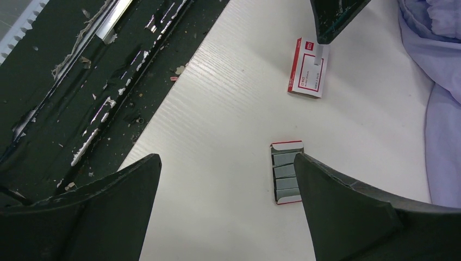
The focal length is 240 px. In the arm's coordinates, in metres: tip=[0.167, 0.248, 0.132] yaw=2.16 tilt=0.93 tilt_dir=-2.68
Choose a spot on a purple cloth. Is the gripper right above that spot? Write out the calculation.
Purple cloth: at (433, 49)
Spot straight below the gripper: (208, 148)
Error right in the image ≈ 0.278 m
Error up in the image ≈ 0.126 m
Image right, in the arm's axes = (cos(yaw), sin(yaw)) = (cos(2.16), sin(2.16)) = (-0.556, 0.831)
Image up, in the arm's axes = (-sin(yaw), cos(yaw)) = (-0.831, -0.556)
Move = error right * image right + error up * image up = 0.278 * (-0.556, 0.831) + 0.126 * (-0.831, -0.556) = (-0.259, 0.161) m
Target = tip + move = (0.167, 0.248) + (-0.259, 0.161) = (-0.092, 0.409) m
Distance to move = sqrt((-0.259)^2 + 0.161^2) = 0.305 m
Lined up (within 0.02 m)? 0.305 >= 0.02, so no
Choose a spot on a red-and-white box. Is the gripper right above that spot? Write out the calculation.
Red-and-white box: at (307, 73)
Spot straight below the gripper: (208, 148)
Error right in the image ≈ 0.118 m
Error up in the image ≈ 0.092 m
Image right, in the arm's axes = (cos(yaw), sin(yaw)) = (cos(2.16), sin(2.16)) = (-0.556, 0.831)
Image up, in the arm's axes = (-sin(yaw), cos(yaw)) = (-0.831, -0.556)
Move = error right * image right + error up * image up = 0.118 * (-0.556, 0.831) + 0.092 * (-0.831, -0.556) = (-0.142, 0.047) m
Target = tip + move = (0.167, 0.248) + (-0.142, 0.047) = (0.025, 0.295) m
Distance to move = sqrt((-0.142)^2 + 0.047^2) = 0.150 m
Lined up (within 0.02 m)? 0.150 >= 0.02, so no
